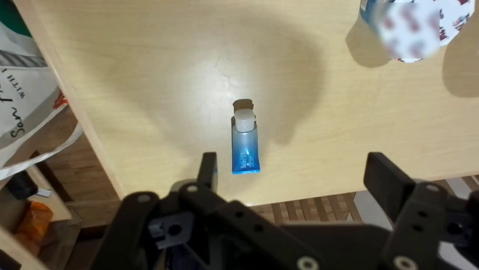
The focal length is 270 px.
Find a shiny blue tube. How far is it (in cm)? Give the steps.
Position in the image: (243, 139)
Opposite edges: (232, 149), (258, 148)
Size in pixels = √((258 − 232)² + (149 − 148)²) = 26 px
Actual size ≈ 4.4 cm
Distance from the camera = focal length × actual size ÷ size in pixels = 270 × 4.4 ÷ 26 = 45.7 cm
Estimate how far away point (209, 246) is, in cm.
9.9
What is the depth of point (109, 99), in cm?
39.5
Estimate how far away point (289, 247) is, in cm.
7.5
